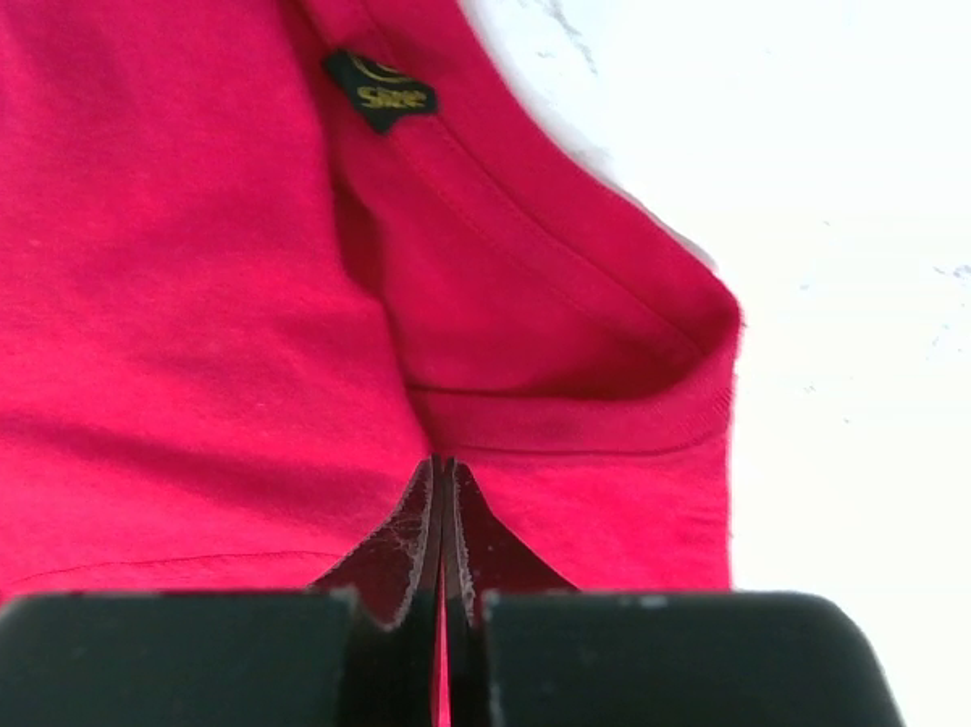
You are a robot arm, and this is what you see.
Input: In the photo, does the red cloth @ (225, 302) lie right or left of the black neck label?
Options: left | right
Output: left
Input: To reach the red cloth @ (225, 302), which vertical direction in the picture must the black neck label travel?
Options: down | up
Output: down
